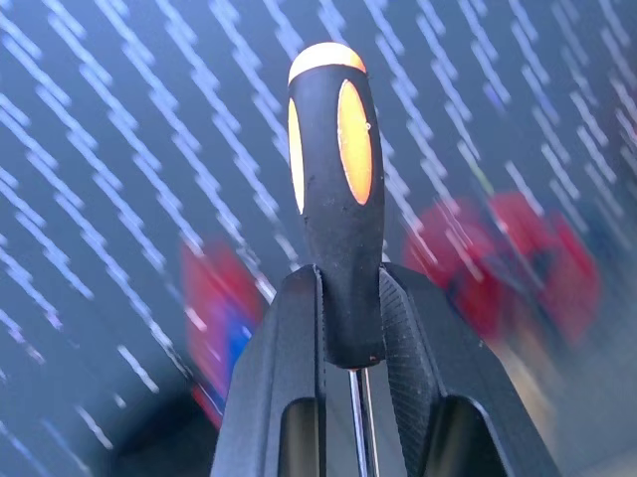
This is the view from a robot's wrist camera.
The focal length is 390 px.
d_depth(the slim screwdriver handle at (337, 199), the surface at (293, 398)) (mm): 31
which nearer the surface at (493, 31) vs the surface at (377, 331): surface at (377, 331)
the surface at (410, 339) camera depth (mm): 71
